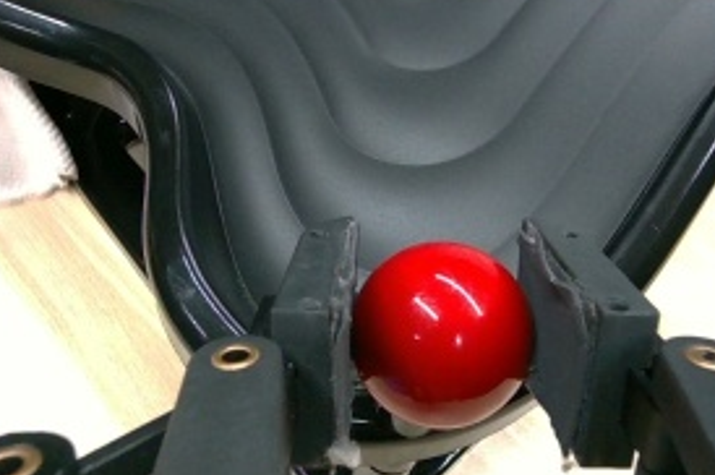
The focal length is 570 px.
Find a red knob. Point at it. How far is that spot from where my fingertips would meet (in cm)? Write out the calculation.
Where the fingertips would meet: at (432, 265), depth ≈ 11.2 cm
Red knob: at (442, 332), depth ≈ 9.0 cm
Forward = object depth - fingertip depth = 9.0 - 11.2 = -2.2 cm
Right of the fingertips ≈ 0.0 cm
Down from the fingertips ≈ 0.9 cm
Total distance = √(forward² + right² + down²) = √((-2.2)² + 0.0² + 0.9²) = 2.4 cm
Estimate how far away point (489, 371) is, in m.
0.090
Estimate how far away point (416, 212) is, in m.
0.158
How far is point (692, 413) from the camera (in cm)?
6.1
